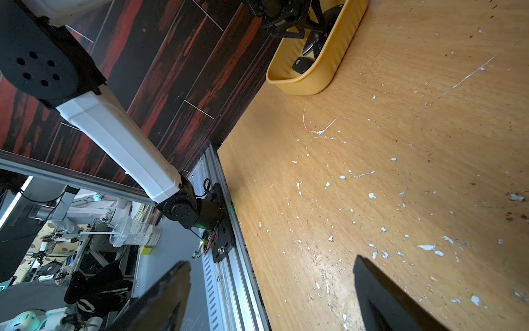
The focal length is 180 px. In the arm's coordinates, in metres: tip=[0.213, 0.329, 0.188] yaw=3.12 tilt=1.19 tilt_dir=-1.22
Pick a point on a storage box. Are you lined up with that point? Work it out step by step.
Storage box: pixel (315, 77)
Going straight down, the gripper lands at: (378, 284)
Gap right in the picture ≈ -0.005 m
Gap up in the picture ≈ 0.307 m
Picture right, in the arm's axes = (cos(yaw), sin(yaw)) = (cos(3.12), sin(3.12)) = (-1.000, 0.022)
Picture up, in the arm's axes = (-sin(yaw), cos(yaw)) = (-0.022, -1.000)
Move = gap right * picture right + gap up * picture up = -0.005 * (-1.000, 0.022) + 0.307 * (-0.022, -1.000) = (-0.002, -0.307) m
Goal = tip + move = (0.213, 0.329) + (-0.002, -0.307) = (0.211, 0.022) m
Length of the move = sqrt((-0.002)^2 + (-0.307)^2) = 0.307 m
Lined up (within 0.02 m)? 0.307 >= 0.02, so no
